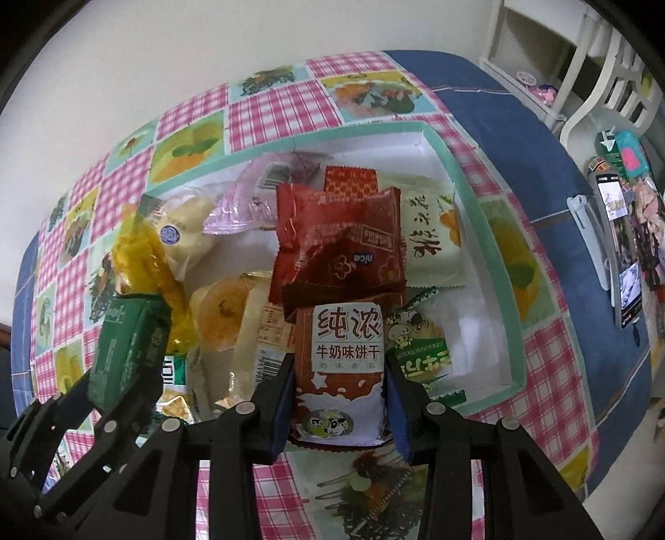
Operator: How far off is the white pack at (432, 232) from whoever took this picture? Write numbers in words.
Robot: sixteen centimetres
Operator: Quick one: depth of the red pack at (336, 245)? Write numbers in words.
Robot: twelve centimetres
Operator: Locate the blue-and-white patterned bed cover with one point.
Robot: can't see any blue-and-white patterned bed cover
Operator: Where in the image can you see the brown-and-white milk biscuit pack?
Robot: (343, 365)
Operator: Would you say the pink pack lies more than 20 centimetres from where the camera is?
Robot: no
